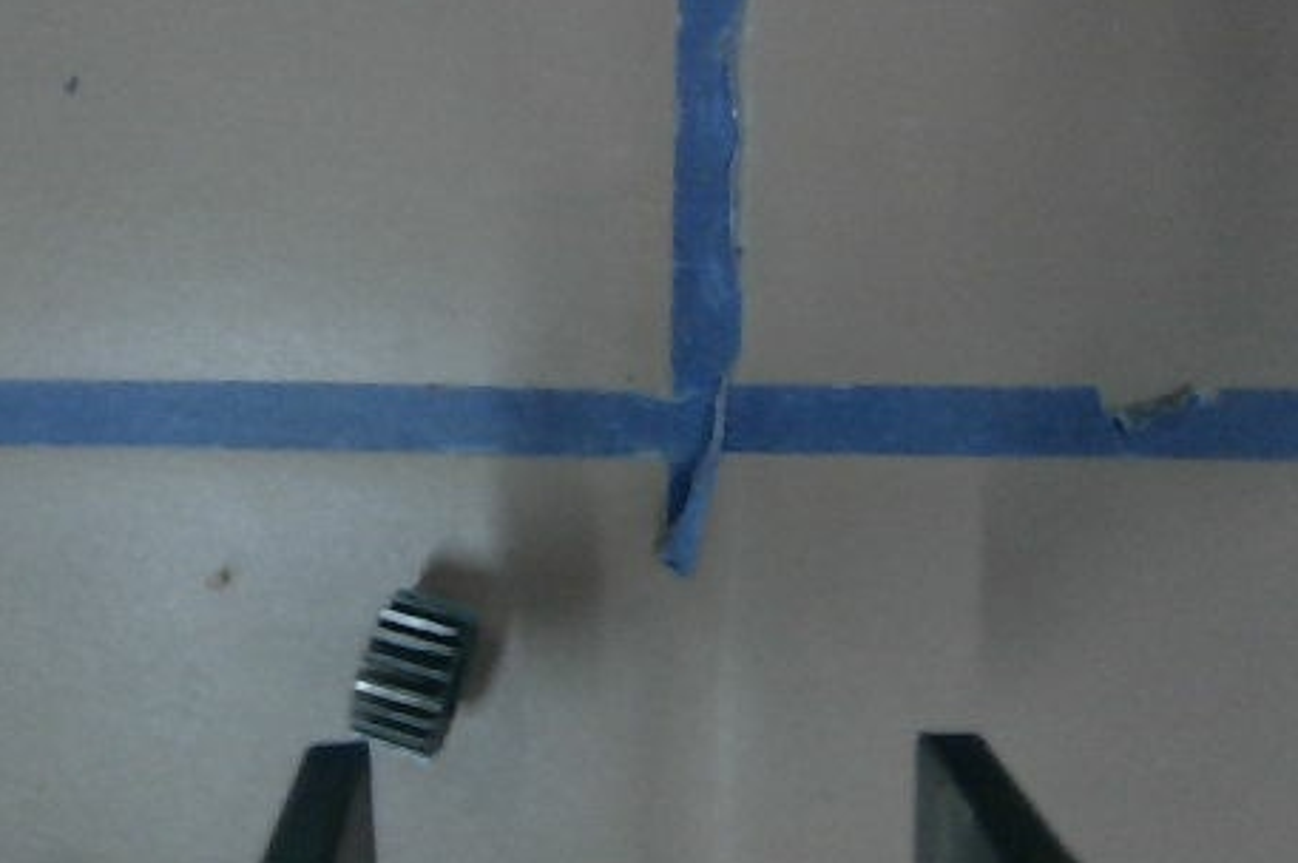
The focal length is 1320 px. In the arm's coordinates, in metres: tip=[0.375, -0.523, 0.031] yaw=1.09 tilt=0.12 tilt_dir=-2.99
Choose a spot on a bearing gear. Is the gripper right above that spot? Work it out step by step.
Bearing gear: pixel (418, 665)
Where the gripper would land: (641, 713)
Offset right in the picture ~ -0.030 m
Offset up in the picture ~ 0.010 m
Picture right, in the arm's axes = (cos(yaw), sin(yaw)) = (cos(1.09), sin(1.09)) = (0.462, 0.887)
Picture up, in the arm's axes = (-sin(yaw), cos(yaw)) = (-0.887, 0.462)
Move = offset right * picture right + offset up * picture up = -0.030 * (0.462, 0.887) + 0.010 * (-0.887, 0.462) = (-0.023, -0.022) m
Target = tip + move = (0.375, -0.523) + (-0.023, -0.022) = (0.352, -0.545) m
Distance to move = sqrt((-0.023)**2 + (-0.022)**2) = 0.032 m
Lined up (within 0.02 m)? 0.032 >= 0.02, so no
